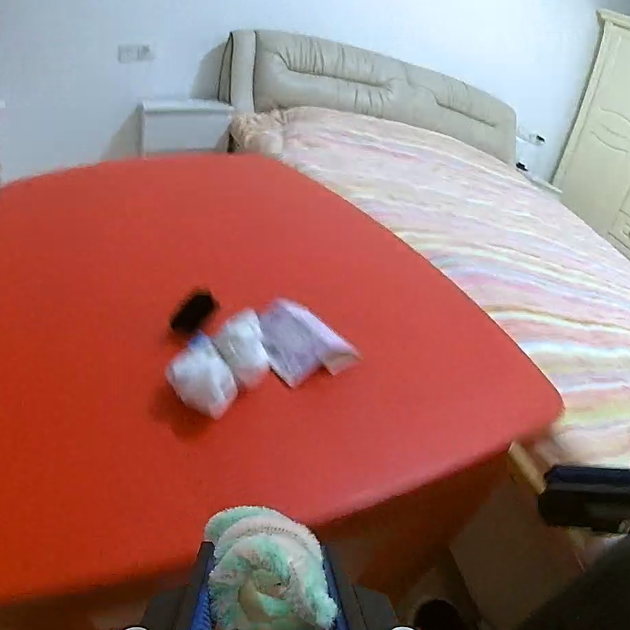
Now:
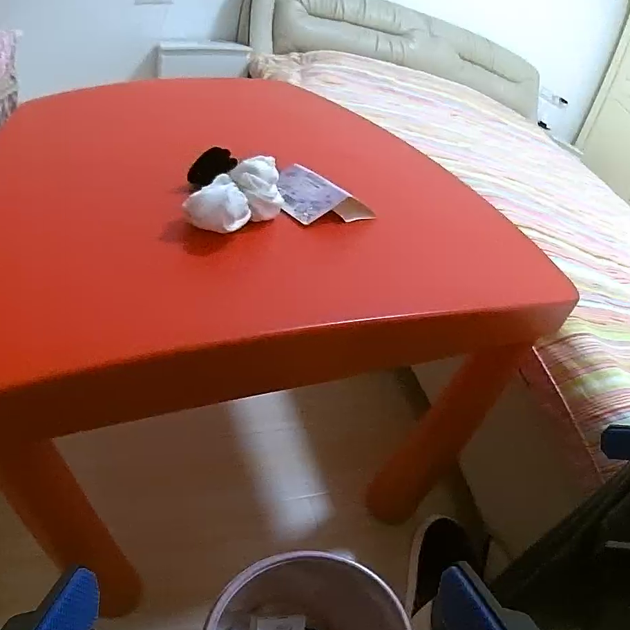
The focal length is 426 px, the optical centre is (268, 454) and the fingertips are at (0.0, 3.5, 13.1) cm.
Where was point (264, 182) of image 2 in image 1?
[248, 352]
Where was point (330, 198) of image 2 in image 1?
[316, 350]
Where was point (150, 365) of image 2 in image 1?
[152, 577]
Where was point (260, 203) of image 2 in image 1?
[245, 373]
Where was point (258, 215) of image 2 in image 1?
[243, 386]
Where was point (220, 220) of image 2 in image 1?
[206, 401]
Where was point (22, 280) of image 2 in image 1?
[17, 461]
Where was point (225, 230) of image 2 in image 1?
[211, 413]
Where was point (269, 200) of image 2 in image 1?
[253, 368]
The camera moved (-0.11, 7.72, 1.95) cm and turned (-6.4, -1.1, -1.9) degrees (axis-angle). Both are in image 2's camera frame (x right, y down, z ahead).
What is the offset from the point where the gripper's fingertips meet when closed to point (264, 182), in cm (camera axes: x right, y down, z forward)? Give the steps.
In image 1: (248, 352)
Lens distortion: too large to triangulate
Depth ≈ 22.1 cm
Right of the camera ≈ -0.2 cm
Down from the camera ≈ -16.6 cm
Offset = (right, down, depth) - fingertips = (-0.2, -16.6, 22.1) - (0.0, 3.5, 13.1) = (-0.2, -20.1, 9.0) cm
Would the fingertips close on that exact spot? no
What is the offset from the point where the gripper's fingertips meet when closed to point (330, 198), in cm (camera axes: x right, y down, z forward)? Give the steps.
In image 1: (316, 350)
Lens distortion: too large to triangulate
Depth ≈ 26.3 cm
Right of the camera ≈ 4.4 cm
Down from the camera ≈ -18.3 cm
Offset = (right, down, depth) - fingertips = (4.4, -18.3, 26.3) - (0.0, 3.5, 13.1) = (4.4, -21.8, 13.2) cm
Would the fingertips close on that exact spot? no
